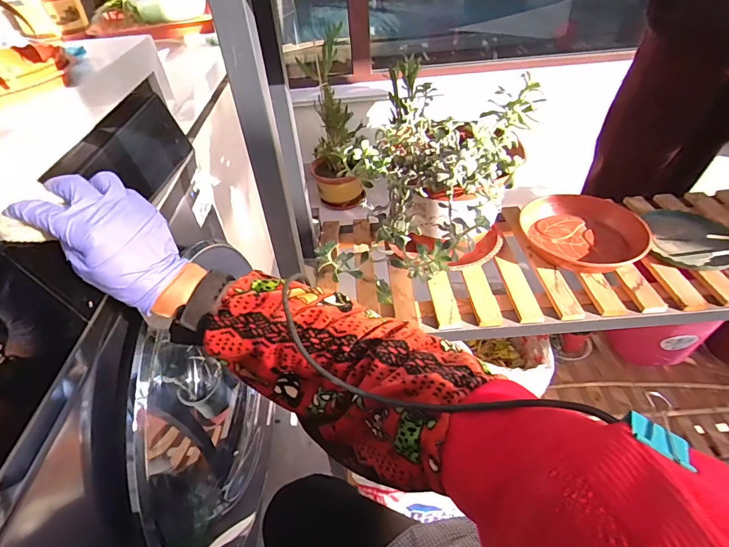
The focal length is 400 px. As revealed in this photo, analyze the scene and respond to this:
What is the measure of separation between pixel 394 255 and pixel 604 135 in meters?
1.078

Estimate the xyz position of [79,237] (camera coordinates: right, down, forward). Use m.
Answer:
(-0.241, -0.030, 0.342)

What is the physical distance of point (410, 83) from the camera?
1617 mm

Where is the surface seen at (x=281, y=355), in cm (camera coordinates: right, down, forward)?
(-7.7, 7.6, 37.6)

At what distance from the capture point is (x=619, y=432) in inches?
8.35

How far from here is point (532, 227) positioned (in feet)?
2.162

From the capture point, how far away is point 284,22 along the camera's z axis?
2.350 metres

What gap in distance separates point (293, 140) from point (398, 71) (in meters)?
1.287

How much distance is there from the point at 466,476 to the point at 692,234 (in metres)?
0.607

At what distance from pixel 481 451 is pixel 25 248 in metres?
0.408

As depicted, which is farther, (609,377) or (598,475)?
(609,377)

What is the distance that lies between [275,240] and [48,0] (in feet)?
3.761

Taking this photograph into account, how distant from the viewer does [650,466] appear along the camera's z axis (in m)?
0.193

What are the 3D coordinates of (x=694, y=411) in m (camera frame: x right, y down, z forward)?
(0.770, 0.322, 0.944)

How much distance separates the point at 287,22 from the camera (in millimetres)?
2398

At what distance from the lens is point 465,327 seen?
52.3 centimetres

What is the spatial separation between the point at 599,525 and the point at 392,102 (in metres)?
1.702

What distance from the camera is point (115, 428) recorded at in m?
0.435

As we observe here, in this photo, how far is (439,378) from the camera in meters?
0.303

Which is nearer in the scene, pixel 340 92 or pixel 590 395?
pixel 590 395

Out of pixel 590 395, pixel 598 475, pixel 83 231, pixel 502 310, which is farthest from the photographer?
pixel 590 395

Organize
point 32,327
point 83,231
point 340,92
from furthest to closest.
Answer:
point 340,92 > point 32,327 > point 83,231

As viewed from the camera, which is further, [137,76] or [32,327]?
[137,76]
